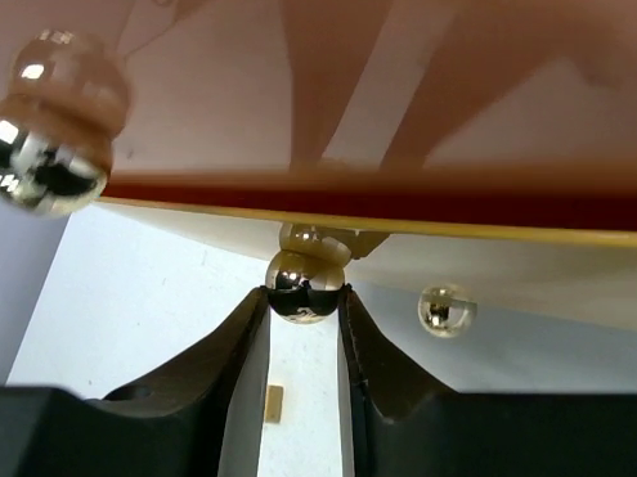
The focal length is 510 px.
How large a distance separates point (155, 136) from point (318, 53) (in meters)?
0.056

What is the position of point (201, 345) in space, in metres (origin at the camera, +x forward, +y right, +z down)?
(0.101, -0.024, 0.022)

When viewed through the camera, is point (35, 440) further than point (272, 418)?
No

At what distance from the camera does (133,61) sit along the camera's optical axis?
83 mm

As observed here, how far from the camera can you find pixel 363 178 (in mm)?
97

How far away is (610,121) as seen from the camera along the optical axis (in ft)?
0.202

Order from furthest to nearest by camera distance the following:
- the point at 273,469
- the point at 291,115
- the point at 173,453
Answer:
the point at 273,469 > the point at 291,115 > the point at 173,453

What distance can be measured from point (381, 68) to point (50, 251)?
81.0cm

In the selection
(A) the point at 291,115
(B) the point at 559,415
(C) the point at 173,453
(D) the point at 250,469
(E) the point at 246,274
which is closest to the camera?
(B) the point at 559,415

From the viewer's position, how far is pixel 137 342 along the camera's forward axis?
48.1 centimetres

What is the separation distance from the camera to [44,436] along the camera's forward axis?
1.42 inches

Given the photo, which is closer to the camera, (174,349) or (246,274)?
(246,274)

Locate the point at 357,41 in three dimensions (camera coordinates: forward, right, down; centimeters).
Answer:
(6.2, 0.5, -2.4)

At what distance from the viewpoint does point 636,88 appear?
0.056 meters

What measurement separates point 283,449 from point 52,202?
261 mm

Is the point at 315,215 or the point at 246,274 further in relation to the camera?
the point at 246,274

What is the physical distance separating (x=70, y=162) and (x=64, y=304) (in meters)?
0.619

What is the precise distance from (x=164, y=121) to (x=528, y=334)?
0.631ft

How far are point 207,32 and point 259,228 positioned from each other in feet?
0.256

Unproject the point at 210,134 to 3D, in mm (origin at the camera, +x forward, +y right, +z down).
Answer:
(101, -22, -21)

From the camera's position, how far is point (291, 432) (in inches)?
12.32

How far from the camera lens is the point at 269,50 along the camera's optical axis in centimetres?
6.9

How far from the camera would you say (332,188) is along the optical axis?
4.19 inches
